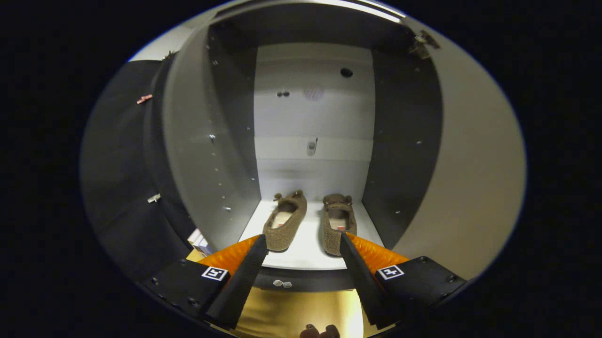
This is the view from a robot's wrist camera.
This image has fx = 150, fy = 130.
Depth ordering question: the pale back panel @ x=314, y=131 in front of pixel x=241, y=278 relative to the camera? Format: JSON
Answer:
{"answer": false}
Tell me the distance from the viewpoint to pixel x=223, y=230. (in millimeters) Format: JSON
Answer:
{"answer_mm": 264}
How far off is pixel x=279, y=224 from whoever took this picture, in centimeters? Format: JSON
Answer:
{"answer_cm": 36}
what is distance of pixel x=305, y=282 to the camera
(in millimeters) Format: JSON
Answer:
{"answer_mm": 369}
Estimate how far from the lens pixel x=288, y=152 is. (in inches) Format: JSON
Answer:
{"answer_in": 17}
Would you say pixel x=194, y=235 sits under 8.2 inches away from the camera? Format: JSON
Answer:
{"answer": false}
